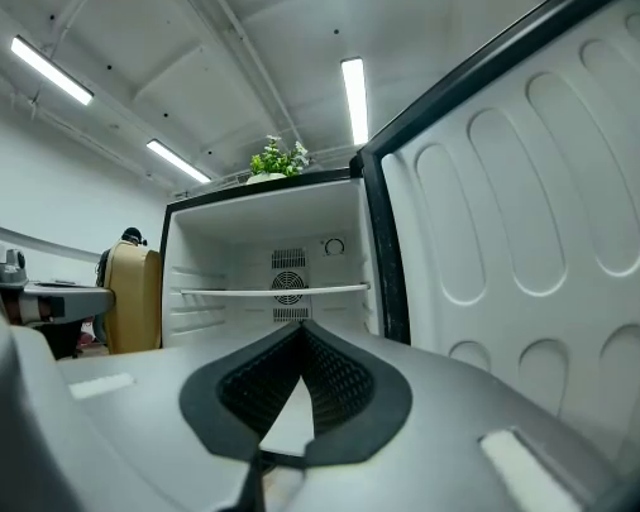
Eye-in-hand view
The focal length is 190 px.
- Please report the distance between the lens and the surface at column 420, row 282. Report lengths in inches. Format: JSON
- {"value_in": 6.6}
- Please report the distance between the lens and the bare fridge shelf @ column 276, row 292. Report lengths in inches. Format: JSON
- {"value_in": 12.2}
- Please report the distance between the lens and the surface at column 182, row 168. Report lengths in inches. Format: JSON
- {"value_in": 90.6}
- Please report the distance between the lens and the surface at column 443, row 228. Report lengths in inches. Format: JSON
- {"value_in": 6.1}
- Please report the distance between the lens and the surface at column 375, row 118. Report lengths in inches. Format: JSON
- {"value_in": 103.6}
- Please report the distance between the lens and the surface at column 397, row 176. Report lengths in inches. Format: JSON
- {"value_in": 7.2}
